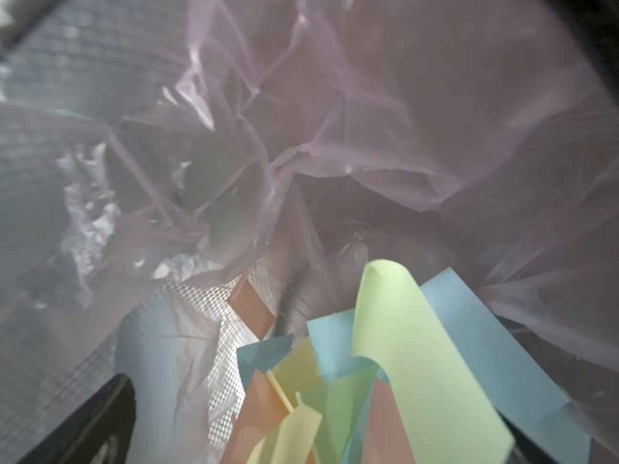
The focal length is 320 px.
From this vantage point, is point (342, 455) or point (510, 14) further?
point (342, 455)

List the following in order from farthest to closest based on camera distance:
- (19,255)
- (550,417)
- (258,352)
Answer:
(258,352), (550,417), (19,255)

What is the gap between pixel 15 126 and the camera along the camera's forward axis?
6.1 centimetres

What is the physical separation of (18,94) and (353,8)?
7.0 centimetres

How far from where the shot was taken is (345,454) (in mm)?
163

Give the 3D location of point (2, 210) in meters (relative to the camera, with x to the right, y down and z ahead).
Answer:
(-0.071, -0.005, 0.068)

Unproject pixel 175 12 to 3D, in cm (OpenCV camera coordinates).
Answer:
(-2.7, -4.1, 5.9)

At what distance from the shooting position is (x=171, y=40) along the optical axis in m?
0.06

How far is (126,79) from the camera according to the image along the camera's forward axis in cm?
6.5

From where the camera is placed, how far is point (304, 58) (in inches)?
2.86

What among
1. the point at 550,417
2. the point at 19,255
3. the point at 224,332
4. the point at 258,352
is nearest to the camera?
the point at 19,255

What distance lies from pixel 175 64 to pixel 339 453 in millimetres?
169

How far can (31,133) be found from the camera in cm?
6.4

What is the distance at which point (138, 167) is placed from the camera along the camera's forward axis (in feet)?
0.26

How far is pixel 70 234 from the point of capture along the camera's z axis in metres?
0.08

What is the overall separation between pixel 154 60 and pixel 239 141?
31 mm

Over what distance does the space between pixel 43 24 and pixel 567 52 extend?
0.10 metres

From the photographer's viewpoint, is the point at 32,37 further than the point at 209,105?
No

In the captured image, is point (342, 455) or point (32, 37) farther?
point (342, 455)

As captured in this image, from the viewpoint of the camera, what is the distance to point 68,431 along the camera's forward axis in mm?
69

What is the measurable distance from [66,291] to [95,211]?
26 mm

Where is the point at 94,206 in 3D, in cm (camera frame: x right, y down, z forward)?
(-5.8, -0.6, 8.1)
